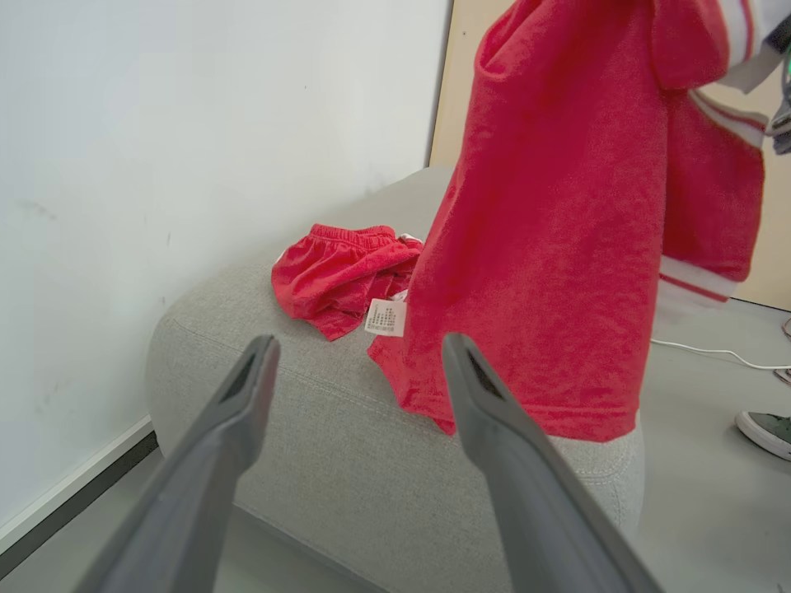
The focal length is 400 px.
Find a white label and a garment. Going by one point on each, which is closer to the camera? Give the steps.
White label: at (385, 319), depth ~ 31.1 cm
Garment: at (601, 203), depth ~ 19.5 cm
Compare the depths: 19.5 < 31.1
Answer: garment
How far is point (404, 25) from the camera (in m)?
1.12
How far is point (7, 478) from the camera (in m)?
0.48
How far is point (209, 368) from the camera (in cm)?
43.8
